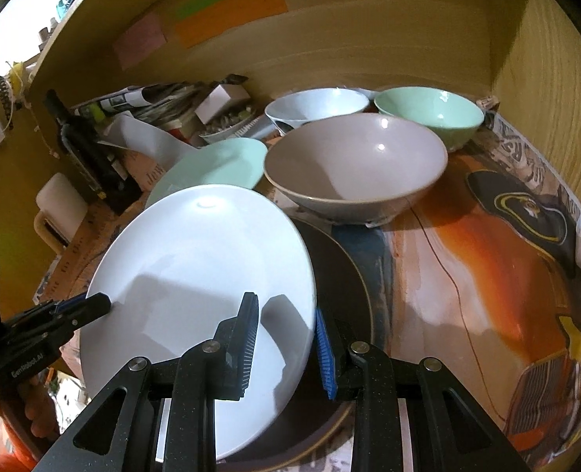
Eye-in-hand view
1. In this picture, how far from the camera is the dark brown plate at x=343, y=280?
14.1 centimeters
2. Give a pixel on the green bowl, and its distance along the optical axis in centimetres.
x=425, y=112, 27.9 centimeters
3. Next, the distance between the surface at x=365, y=355 and the surface at x=82, y=284.
37.2 centimeters
4. Estimate the distance from the camera to the surface at x=205, y=177.
32.2 centimeters
